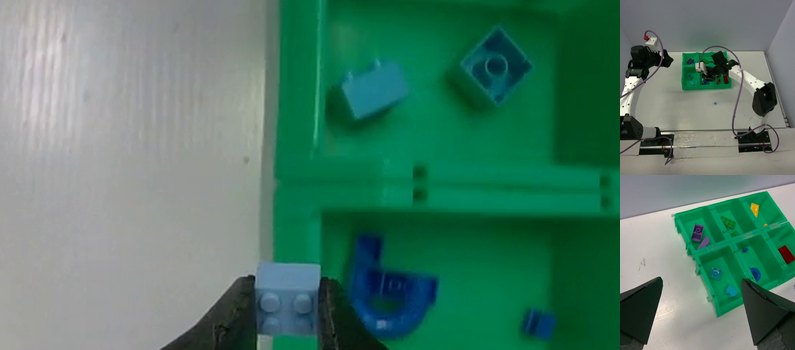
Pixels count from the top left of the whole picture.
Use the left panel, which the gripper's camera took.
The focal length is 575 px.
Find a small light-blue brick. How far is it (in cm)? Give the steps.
Pixel: (289, 307)
Opposite edges: (286, 335), (288, 263)
Span in pixels = sqrt((288 - 286)^2 + (335 - 263)^2) = 72 px
Real span ≈ 1.7 cm
Depth = focal length * real span / span in pixels = 575 * 1.7 / 72 = 13.6 cm
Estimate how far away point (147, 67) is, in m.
0.30
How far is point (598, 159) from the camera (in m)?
0.30
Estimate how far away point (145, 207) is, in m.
0.30
